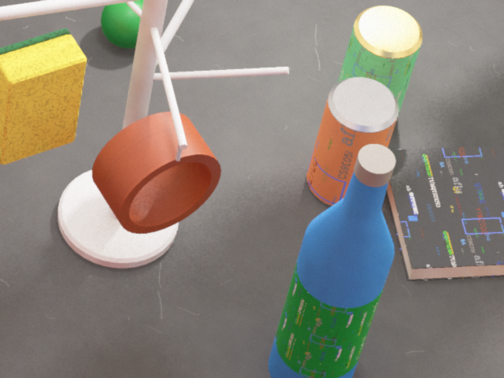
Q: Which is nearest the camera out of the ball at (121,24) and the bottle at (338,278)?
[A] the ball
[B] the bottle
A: [B]
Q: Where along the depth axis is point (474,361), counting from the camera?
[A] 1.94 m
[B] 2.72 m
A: [A]
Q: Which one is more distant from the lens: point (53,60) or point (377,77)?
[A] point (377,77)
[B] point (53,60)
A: [A]
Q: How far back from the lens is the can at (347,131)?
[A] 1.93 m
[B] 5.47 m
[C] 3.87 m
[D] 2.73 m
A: [A]
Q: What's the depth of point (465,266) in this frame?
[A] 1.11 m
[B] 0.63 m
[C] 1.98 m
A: [C]
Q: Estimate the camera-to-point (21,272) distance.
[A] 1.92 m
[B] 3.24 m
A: [A]
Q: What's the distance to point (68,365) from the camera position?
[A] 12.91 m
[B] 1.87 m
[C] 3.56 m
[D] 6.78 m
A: [B]
